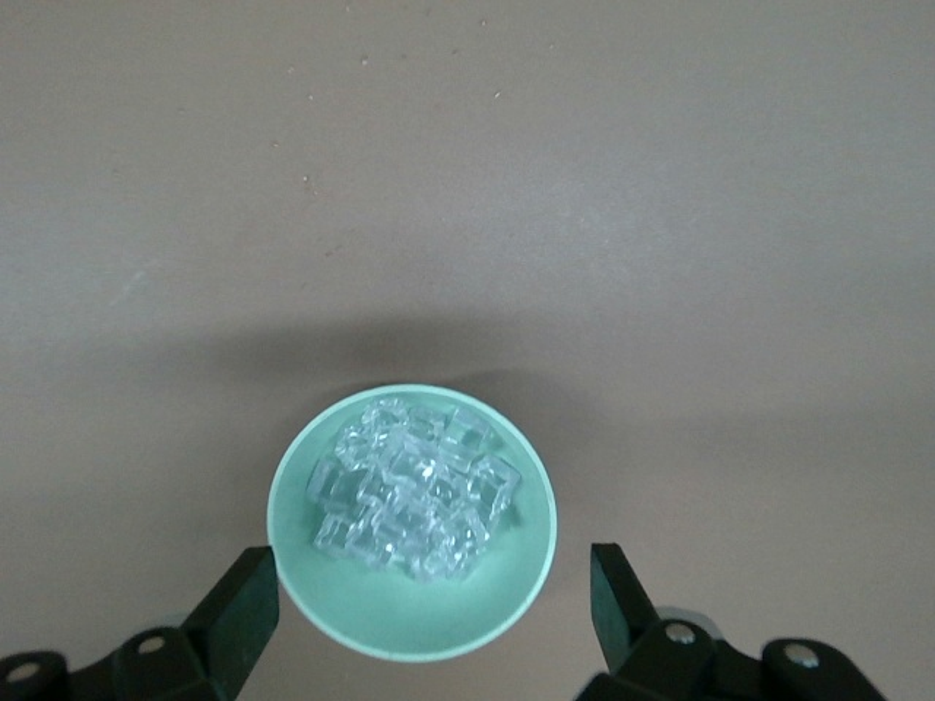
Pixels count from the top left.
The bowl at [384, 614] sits 29.2 cm from the camera.
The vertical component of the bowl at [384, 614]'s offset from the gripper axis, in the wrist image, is 9.0 cm down.
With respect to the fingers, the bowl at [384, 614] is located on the left.
